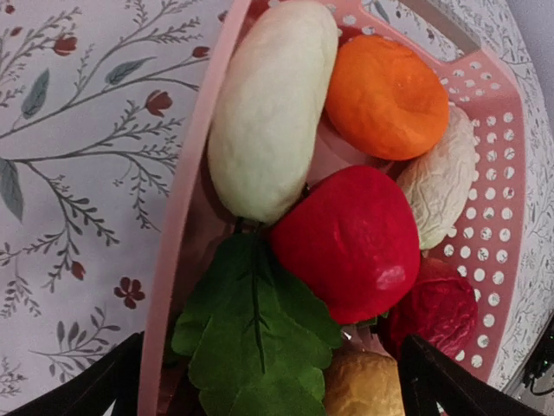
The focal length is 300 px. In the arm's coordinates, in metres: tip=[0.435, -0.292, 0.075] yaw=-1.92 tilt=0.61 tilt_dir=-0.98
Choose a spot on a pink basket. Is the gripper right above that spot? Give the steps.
Pink basket: at (483, 243)
Where the gripper would land: (272, 350)
Error right in the picture ≈ 0.157 m
Error up in the picture ≈ 0.028 m
Picture right, in the arm's axes = (cos(yaw), sin(yaw)) = (cos(-1.92), sin(-1.92)) = (-0.342, -0.940)
Picture up, in the arm's axes = (-sin(yaw), cos(yaw)) = (0.940, -0.342)
Move = error right × picture right + error up × picture up = 0.157 × (-0.342, -0.940) + 0.028 × (0.940, -0.342) = (-0.027, -0.157) m
New position = tip + move = (0.435, -0.292) + (-0.027, -0.157) = (0.408, -0.449) m
Distance to move = √((-0.027)² + (-0.157)²) = 0.159 m
Lined up (within 0.02 m)? 0.159 ≥ 0.02, so no
